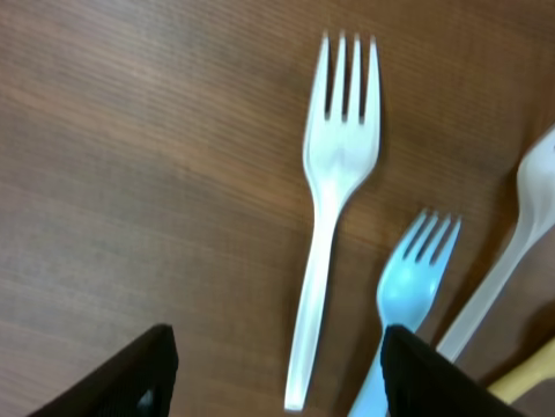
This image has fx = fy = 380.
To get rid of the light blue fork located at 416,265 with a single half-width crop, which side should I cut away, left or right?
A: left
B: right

B

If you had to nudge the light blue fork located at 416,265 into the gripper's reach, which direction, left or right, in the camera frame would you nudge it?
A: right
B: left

B

